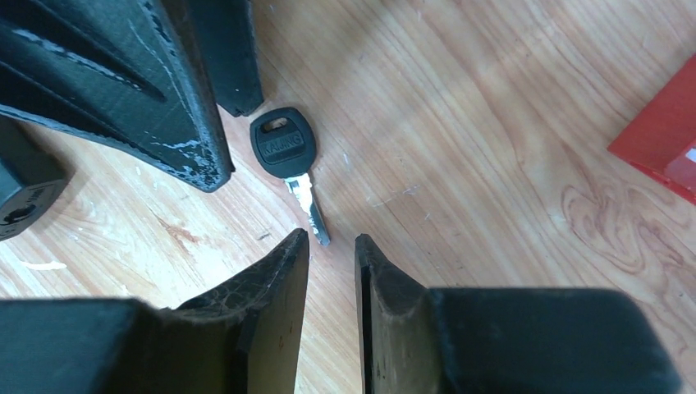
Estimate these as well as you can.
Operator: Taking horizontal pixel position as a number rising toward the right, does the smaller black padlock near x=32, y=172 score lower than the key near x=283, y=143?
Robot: yes
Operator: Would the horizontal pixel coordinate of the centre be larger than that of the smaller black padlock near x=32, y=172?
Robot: yes
